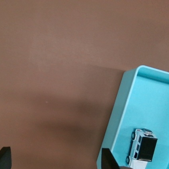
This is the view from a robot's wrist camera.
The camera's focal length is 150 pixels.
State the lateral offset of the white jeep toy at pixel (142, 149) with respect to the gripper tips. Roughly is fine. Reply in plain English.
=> It comes to 220 millimetres right.
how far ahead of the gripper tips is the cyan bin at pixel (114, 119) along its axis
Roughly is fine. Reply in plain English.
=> Close to 239 millimetres.
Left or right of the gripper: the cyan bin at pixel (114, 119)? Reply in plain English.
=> From what I can see, right.
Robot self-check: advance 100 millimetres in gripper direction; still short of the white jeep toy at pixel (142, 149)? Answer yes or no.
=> yes
